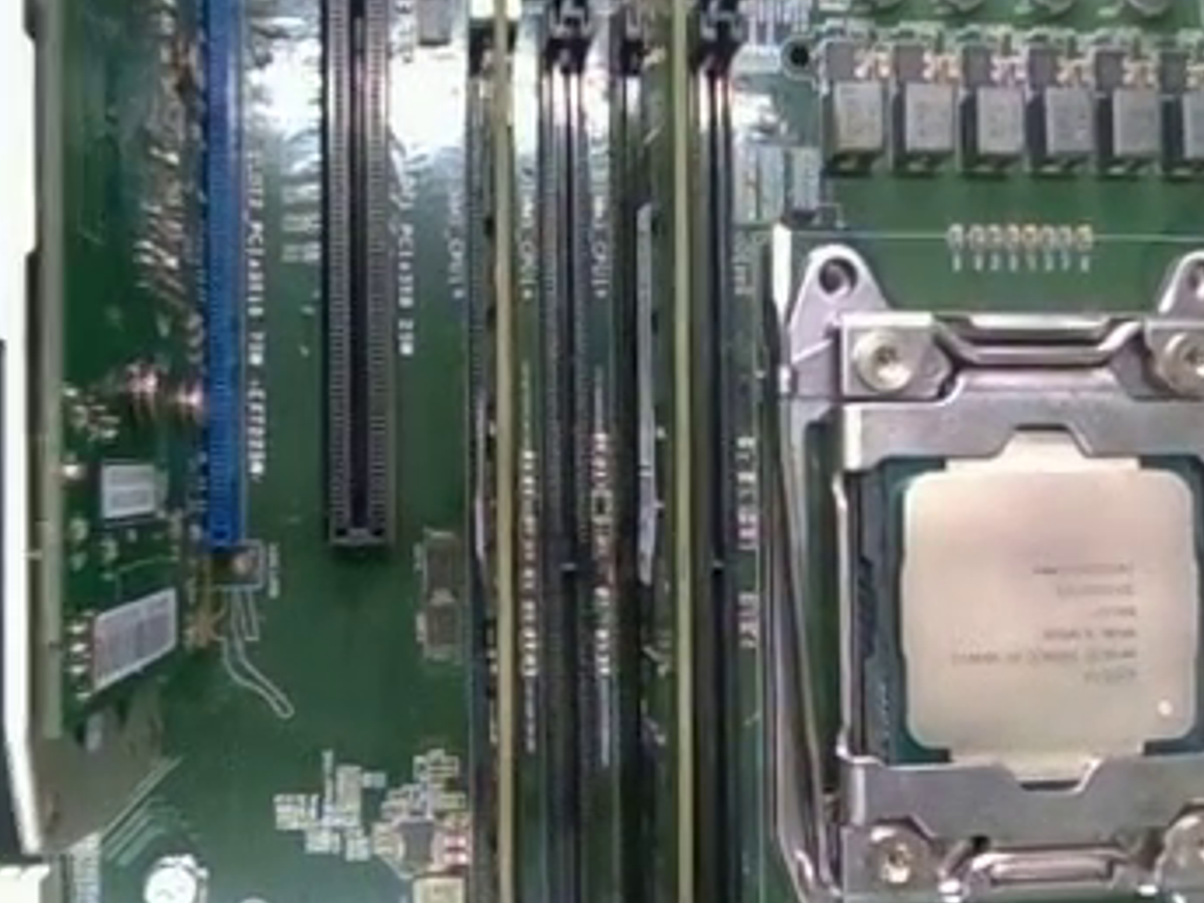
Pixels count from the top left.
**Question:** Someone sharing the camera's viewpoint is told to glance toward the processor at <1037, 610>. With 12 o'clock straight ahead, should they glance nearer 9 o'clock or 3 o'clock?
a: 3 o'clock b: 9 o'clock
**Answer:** a

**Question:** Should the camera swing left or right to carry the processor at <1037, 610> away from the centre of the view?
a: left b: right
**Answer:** a

